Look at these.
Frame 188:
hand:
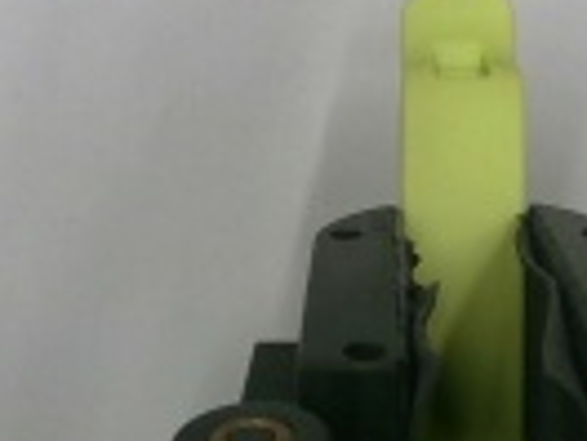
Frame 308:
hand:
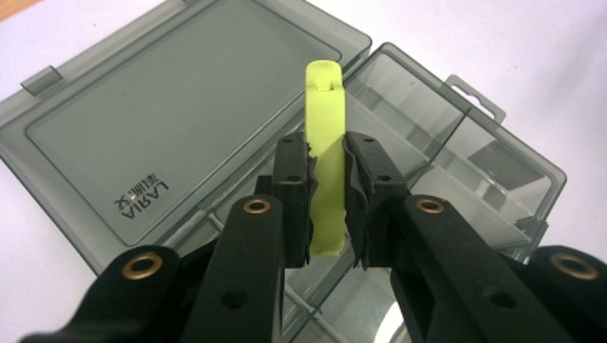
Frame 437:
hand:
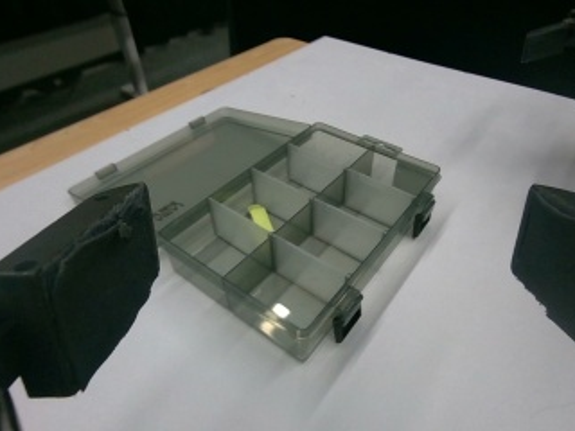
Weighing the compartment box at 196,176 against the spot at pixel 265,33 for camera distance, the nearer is the compartment box at 196,176.
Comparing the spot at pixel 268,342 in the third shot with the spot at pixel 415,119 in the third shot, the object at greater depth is the spot at pixel 415,119 in the third shot.
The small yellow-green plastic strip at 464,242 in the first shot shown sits 9.5 cm from the camera.
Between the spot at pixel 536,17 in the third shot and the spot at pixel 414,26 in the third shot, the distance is 28.4 cm.
